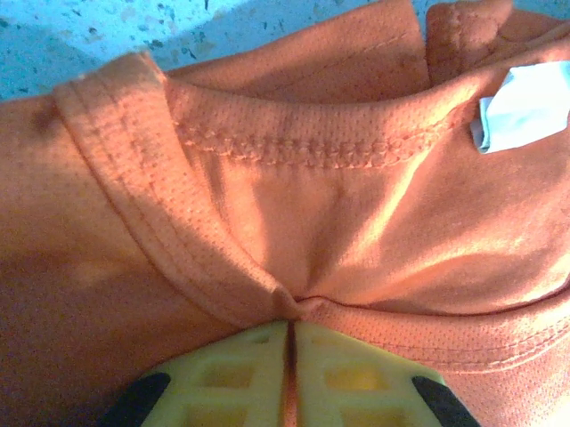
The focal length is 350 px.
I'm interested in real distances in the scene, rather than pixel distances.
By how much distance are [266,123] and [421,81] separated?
4.5cm

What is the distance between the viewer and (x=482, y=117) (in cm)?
7.5

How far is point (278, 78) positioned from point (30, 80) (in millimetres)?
53

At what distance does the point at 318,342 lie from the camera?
7.7 cm

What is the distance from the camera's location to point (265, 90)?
7.7 centimetres

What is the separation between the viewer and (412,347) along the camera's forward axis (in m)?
0.084

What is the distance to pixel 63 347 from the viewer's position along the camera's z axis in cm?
6.2

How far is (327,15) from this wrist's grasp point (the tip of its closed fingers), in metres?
0.091

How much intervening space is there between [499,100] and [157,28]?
0.079 metres

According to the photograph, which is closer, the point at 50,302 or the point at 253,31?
the point at 50,302

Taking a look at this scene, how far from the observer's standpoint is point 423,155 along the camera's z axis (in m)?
0.076

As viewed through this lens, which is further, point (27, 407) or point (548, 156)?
point (548, 156)

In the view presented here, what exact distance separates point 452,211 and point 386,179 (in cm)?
2.0

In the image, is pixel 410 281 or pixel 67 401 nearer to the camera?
pixel 67 401

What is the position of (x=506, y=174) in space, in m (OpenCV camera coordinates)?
(0.053, -0.009, 0.082)

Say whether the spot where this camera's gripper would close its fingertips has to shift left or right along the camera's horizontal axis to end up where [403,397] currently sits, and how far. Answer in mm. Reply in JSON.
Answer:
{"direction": "right", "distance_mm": 18}

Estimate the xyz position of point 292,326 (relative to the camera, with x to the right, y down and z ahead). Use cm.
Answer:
(0.2, 2.6, 8.1)

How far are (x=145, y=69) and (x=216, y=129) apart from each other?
16 mm

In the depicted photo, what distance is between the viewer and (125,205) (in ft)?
0.200

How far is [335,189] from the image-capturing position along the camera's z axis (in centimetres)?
7.5

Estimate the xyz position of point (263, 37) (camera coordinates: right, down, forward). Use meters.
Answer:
(-0.006, -0.047, 0.092)

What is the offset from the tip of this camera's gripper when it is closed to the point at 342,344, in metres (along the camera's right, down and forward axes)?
(0.011, -0.006, -0.018)

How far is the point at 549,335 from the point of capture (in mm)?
90

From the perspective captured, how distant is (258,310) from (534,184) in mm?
72
